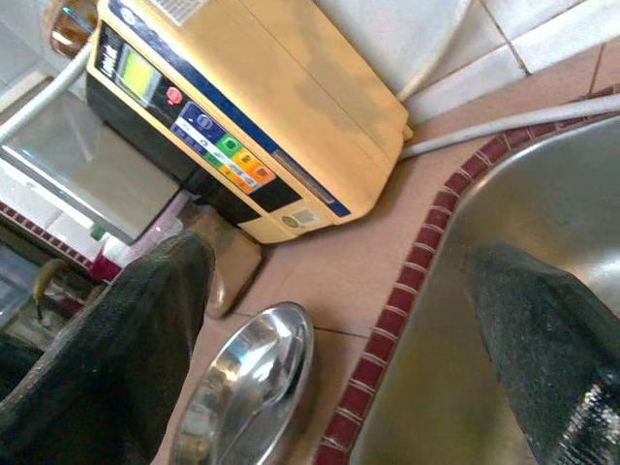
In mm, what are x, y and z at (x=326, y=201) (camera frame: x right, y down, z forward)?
(18, -23, 348)

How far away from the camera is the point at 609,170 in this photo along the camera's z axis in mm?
261

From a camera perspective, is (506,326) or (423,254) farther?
(423,254)

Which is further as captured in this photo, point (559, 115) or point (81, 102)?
point (81, 102)

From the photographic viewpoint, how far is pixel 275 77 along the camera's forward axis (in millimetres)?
310

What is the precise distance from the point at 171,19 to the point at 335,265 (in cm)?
24.2

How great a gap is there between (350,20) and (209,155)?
19.1 cm

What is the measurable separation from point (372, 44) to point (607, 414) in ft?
1.285

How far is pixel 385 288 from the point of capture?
0.967 ft

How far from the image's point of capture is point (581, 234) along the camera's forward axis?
11.89 inches

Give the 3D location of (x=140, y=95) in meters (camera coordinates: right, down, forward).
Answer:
(-0.153, -0.121, 0.356)

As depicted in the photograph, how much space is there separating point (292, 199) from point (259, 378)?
162 millimetres

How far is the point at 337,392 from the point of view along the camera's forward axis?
259 mm

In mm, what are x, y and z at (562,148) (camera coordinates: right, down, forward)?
(179, -55, 268)

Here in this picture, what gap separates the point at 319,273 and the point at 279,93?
0.571 feet

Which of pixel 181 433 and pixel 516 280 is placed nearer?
pixel 516 280

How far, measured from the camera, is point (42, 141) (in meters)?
0.431

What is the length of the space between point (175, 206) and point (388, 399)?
1.101 feet

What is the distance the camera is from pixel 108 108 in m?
0.419

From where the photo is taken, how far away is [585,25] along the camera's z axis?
0.283 metres

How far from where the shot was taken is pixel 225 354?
1.170ft

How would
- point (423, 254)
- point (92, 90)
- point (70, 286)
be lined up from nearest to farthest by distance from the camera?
point (423, 254) < point (92, 90) < point (70, 286)

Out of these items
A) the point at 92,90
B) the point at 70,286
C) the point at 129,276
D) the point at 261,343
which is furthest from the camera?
the point at 70,286
